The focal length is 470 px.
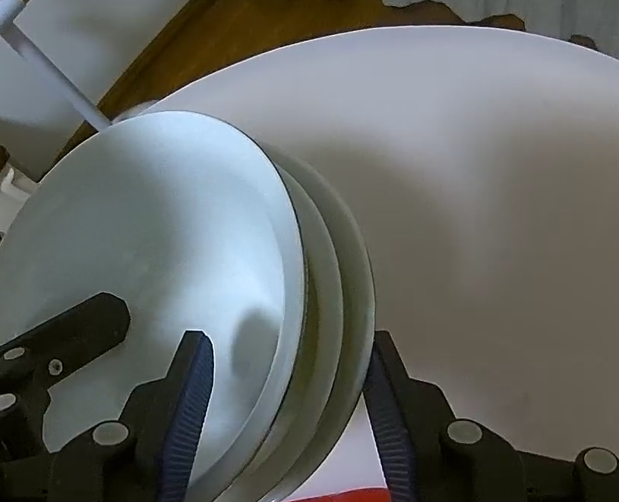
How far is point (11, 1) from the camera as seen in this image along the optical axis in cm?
74.4

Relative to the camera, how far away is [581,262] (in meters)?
0.159

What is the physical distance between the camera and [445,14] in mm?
1099

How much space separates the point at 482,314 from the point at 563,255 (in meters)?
0.040

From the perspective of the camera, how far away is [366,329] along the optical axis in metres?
0.111

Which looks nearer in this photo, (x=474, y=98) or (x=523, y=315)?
(x=523, y=315)

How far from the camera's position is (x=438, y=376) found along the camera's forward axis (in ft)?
0.536

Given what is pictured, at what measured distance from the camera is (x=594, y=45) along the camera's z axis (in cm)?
88.1

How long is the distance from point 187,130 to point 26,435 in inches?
3.76

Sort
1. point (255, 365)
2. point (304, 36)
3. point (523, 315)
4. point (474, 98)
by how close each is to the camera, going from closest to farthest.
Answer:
1. point (255, 365)
2. point (523, 315)
3. point (474, 98)
4. point (304, 36)

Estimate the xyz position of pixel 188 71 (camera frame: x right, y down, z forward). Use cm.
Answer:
(-37.7, -56.4, 136.9)

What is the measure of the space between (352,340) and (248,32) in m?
1.442

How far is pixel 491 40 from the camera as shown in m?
0.209

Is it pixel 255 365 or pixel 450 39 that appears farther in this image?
pixel 450 39

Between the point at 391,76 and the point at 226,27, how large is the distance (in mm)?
1381

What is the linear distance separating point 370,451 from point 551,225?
111 mm

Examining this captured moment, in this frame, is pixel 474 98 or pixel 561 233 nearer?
pixel 561 233

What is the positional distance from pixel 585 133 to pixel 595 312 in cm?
7.9

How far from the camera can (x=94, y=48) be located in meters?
1.289

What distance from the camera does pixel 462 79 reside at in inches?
8.13

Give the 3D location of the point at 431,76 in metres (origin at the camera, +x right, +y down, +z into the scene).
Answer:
(0.061, -0.085, 0.213)

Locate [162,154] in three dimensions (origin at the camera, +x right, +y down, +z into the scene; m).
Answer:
(-0.046, -0.031, 0.142)

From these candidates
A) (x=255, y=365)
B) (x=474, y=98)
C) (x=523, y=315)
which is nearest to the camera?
(x=255, y=365)
